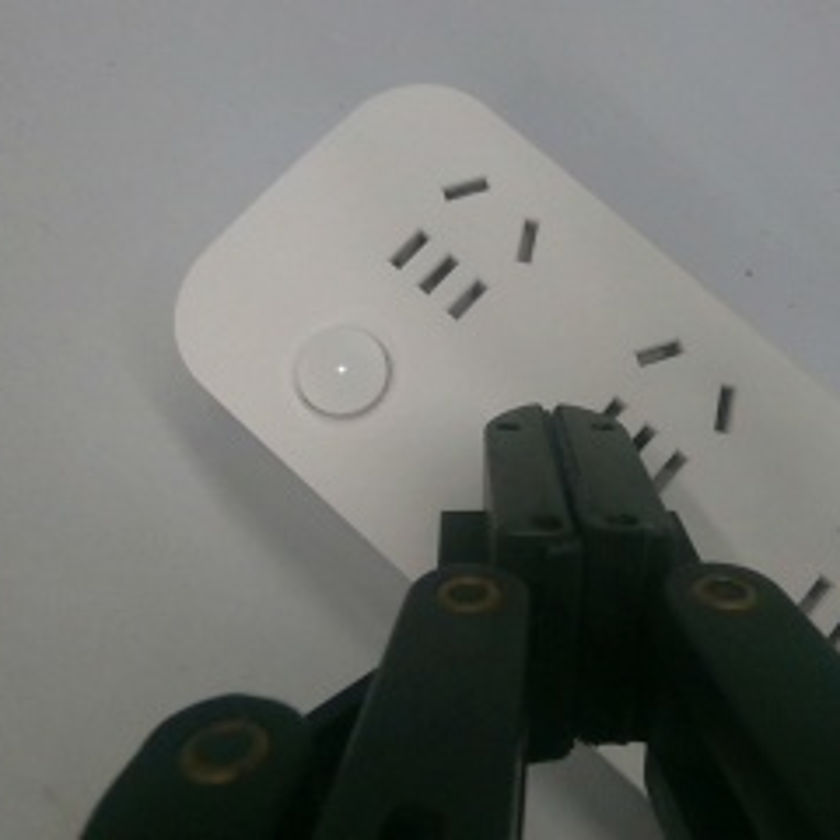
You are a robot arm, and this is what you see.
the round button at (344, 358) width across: 0.014m.
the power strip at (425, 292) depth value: 0.122m.
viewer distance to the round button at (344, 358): 0.118m.
